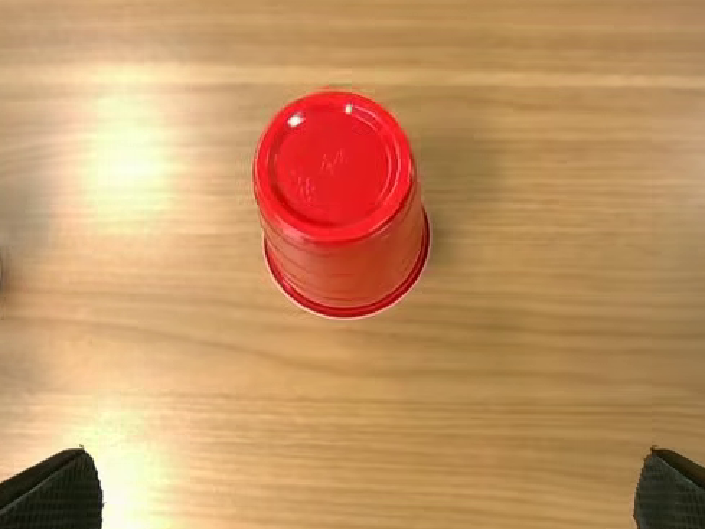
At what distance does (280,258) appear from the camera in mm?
259

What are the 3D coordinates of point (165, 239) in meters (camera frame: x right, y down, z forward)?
(-0.109, -0.014, 0.330)

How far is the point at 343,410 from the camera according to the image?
30.8 centimetres

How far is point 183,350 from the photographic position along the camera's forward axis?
1.042ft

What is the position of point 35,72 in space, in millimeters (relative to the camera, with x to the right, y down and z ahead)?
(-198, -120, 353)

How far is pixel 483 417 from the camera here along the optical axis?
0.305m

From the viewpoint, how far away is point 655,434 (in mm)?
300

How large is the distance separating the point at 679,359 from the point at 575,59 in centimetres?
18.9

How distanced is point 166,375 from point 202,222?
0.090 m

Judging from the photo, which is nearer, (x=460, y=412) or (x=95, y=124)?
(x=460, y=412)

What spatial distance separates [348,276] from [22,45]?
0.896ft

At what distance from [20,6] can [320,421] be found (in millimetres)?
323

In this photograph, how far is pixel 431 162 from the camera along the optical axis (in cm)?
33.3

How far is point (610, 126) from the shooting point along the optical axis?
0.334m

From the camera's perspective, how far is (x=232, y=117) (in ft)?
1.125

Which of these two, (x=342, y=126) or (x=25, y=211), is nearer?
(x=342, y=126)

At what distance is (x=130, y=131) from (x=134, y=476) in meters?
0.201

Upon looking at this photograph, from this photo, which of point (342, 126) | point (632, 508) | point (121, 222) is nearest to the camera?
point (342, 126)

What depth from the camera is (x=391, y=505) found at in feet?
0.977

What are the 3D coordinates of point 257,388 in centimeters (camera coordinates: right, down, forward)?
(-5.3, 6.9, 31.2)

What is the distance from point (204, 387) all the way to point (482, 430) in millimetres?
156

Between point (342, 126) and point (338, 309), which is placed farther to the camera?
point (338, 309)

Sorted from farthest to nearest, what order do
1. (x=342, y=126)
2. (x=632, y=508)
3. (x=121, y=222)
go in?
1. (x=121, y=222)
2. (x=632, y=508)
3. (x=342, y=126)
